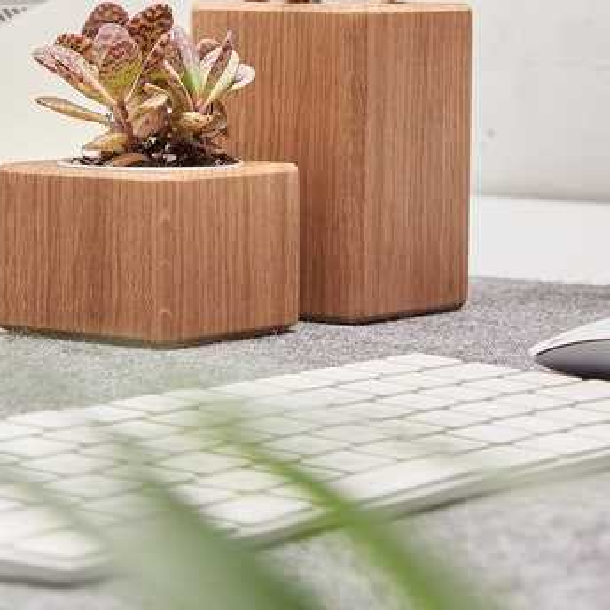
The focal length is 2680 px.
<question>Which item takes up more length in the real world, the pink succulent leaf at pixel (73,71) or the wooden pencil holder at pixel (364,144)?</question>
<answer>the wooden pencil holder</answer>
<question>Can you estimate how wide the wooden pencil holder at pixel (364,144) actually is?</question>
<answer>approx. 2.8 inches</answer>
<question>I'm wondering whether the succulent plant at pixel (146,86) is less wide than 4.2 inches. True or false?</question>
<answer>true</answer>
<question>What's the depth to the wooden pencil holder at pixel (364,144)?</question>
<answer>approx. 33.7 inches</answer>
